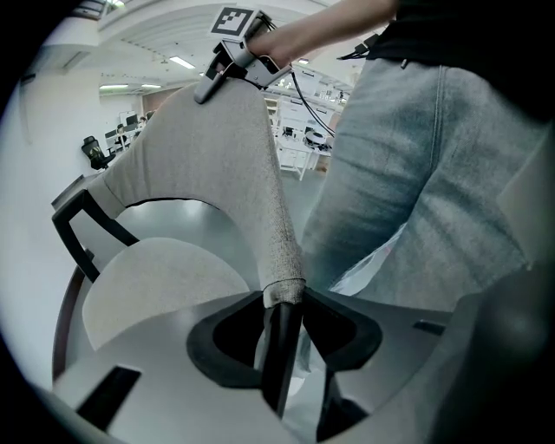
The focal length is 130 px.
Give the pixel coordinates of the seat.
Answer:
(166,287)

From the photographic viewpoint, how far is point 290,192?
1.534 meters
